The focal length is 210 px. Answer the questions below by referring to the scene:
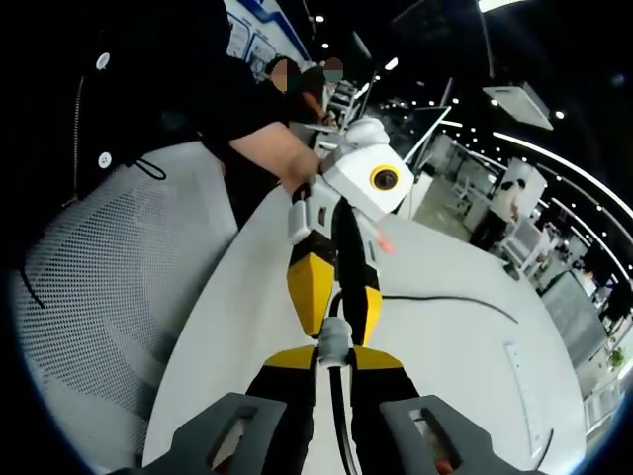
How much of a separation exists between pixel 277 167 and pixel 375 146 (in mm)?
145

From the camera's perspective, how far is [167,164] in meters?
0.208

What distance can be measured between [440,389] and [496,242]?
3.327 metres

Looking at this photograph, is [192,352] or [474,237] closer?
[192,352]

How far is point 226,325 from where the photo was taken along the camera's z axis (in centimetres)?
21.2

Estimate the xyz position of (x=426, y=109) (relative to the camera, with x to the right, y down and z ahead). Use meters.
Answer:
(0.348, -0.464, 0.539)

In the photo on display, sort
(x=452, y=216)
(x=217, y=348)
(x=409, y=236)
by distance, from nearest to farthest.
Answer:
(x=217, y=348), (x=409, y=236), (x=452, y=216)

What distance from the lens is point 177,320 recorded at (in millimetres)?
203

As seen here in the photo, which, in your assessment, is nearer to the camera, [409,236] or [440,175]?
[409,236]

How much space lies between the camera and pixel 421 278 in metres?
0.398

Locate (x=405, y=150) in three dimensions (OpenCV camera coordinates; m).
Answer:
(0.240, -0.282, 0.546)

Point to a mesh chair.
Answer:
[90, 298]

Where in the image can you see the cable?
(341,406)

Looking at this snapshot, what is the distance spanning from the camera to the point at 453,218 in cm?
350.5

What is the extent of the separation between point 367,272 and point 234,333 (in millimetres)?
163

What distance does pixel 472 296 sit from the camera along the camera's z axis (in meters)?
0.400

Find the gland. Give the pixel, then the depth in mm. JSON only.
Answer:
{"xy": [335, 339], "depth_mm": 106}

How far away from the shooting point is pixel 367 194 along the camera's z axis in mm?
183

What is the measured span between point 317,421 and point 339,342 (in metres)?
0.130

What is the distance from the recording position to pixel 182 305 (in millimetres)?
217
